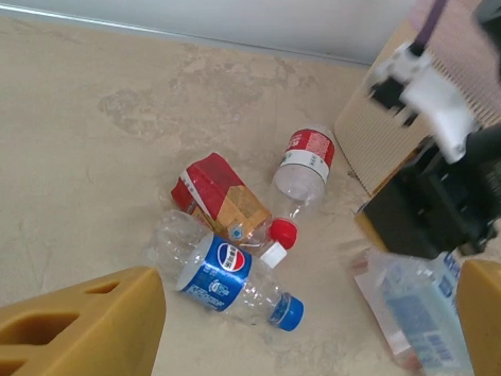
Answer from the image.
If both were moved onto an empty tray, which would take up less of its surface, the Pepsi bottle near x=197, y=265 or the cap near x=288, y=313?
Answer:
The cap.
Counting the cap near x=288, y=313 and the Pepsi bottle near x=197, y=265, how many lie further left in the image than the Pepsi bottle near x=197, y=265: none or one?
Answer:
None.
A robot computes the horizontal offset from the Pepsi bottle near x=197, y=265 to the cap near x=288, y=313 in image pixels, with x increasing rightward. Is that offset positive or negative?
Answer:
Positive.
